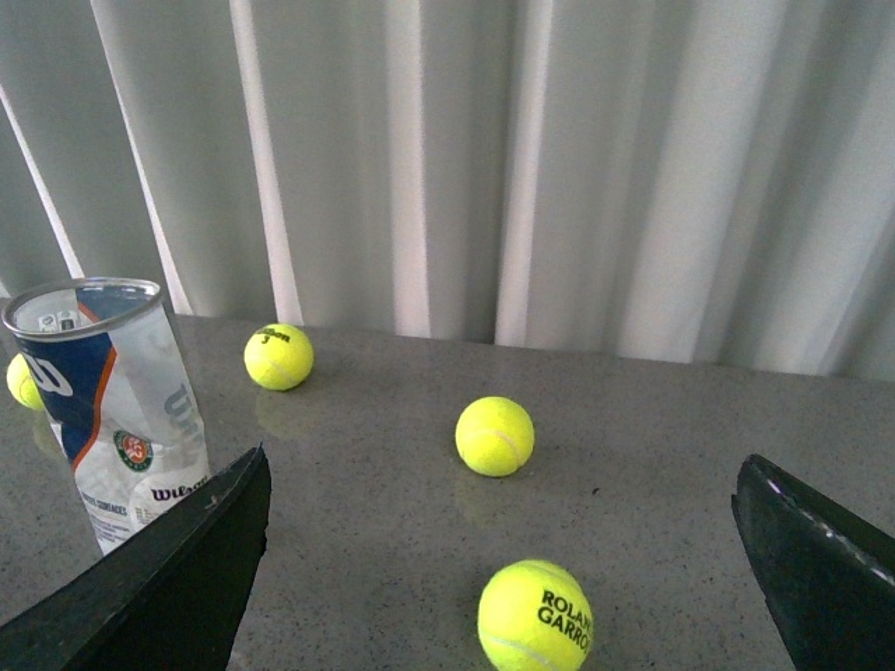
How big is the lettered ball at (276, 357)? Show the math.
Physical size ≈ 6.7 cm
Edge pixels: (244, 357), (312, 357)
Size in pixels = 312 - 244 = 68 px
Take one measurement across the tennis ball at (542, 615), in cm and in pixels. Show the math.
Physical size ≈ 6.4 cm
Edge pixels: (478, 615), (592, 615)
Size in pixels = 592 - 478 = 114 px
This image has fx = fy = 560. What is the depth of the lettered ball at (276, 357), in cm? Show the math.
Depth = focal length * physical size / size in pixels = 560 * 6.7 / 68 = 55.2 cm
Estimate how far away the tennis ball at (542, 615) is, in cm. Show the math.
Depth = focal length * physical size / size in pixels = 560 * 6.4 / 114 = 31.4 cm
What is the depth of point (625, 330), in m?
0.669
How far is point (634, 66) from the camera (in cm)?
51.9
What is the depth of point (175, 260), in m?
0.671
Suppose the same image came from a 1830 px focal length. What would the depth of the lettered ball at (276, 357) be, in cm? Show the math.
Depth = focal length * physical size / size in pixels = 1830 * 6.7 / 68 = 180.3 cm
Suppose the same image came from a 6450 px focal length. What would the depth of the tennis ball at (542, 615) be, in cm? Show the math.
Depth = focal length * physical size / size in pixels = 6450 * 6.4 / 114 = 362.1 cm
